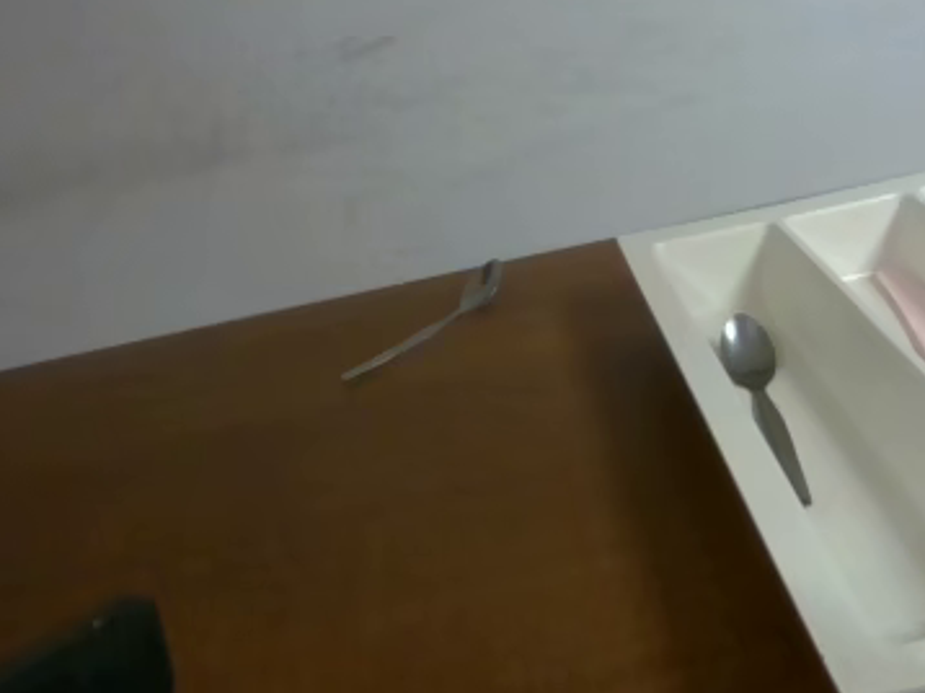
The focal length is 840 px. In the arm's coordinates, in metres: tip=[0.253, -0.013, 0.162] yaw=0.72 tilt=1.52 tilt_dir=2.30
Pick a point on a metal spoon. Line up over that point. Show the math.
Metal spoon: pixel (750, 347)
Where the gripper would land: below the image
Offset right in the image ~ 0.075 m
Offset up in the image ~ 0.344 m
Image right, in the arm's axes = (cos(yaw), sin(yaw)) = (cos(0.72), sin(0.72)) = (0.752, 0.659)
Image up, in the arm's axes = (-sin(yaw), cos(yaw)) = (-0.659, 0.752)
Move = offset right * image right + offset up * image up = 0.075 * (0.752, 0.659) + 0.344 * (-0.659, 0.752) = (-0.170, 0.308) m
Goal = tip + move = (0.253, -0.013) + (-0.170, 0.308) = (0.083, 0.295) m
Length of the move = sqrt((-0.170)**2 + 0.308**2) = 0.352 m
Lined up already (within 0.02 m)? 0.352 >= 0.02, so no
